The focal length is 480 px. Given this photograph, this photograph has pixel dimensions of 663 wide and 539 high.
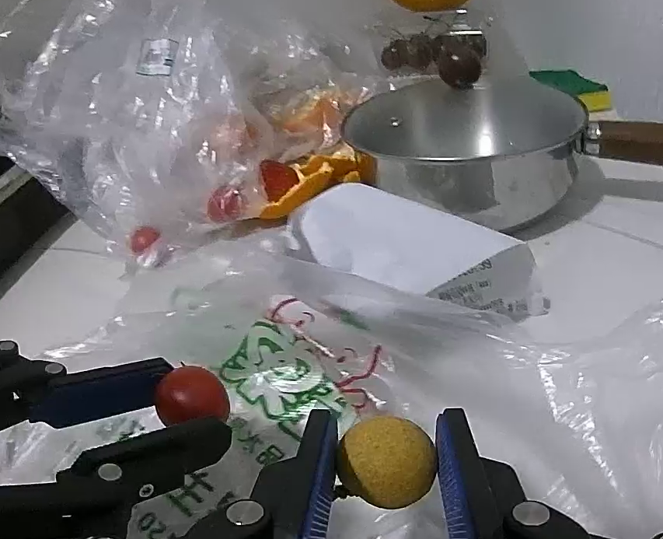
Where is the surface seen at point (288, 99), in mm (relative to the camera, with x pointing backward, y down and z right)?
(-410, -151, -40)

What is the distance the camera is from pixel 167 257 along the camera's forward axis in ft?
1.148

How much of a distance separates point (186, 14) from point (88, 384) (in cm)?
29.6

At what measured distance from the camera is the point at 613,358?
4.30 inches

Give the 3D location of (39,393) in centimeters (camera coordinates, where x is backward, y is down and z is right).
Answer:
(-13.9, 4.0, -10.2)

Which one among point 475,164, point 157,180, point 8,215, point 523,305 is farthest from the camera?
point 8,215

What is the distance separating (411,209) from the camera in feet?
0.640

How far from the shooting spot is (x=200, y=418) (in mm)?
149

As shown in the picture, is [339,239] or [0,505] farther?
[339,239]

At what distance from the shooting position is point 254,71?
39.7cm

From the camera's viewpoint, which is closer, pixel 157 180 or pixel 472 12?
pixel 157 180

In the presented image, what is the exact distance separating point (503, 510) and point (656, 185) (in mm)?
331

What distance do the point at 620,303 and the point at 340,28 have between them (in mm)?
453

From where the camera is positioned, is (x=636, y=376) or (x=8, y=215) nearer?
(x=636, y=376)

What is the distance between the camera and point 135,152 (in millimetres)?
334

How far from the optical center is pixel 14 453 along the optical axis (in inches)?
8.65

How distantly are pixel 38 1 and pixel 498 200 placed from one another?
0.357 meters

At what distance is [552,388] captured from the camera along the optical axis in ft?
0.378

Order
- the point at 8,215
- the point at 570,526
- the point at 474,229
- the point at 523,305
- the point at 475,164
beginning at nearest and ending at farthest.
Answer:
the point at 570,526, the point at 474,229, the point at 523,305, the point at 475,164, the point at 8,215

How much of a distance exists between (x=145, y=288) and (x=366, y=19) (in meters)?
0.392

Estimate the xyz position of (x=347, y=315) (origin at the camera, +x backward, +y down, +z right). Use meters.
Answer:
(-0.194, 0.019, 0.007)

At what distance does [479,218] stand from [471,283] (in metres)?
0.096

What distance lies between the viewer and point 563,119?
0.271m
